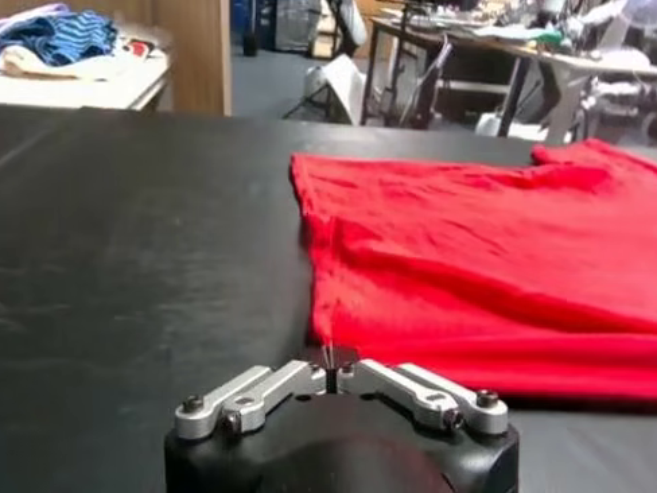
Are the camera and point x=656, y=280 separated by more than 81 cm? nope
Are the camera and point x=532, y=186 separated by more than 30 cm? yep
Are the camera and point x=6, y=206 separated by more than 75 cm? nope
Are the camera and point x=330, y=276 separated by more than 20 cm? yep
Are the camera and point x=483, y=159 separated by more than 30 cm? yep
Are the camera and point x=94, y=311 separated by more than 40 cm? nope
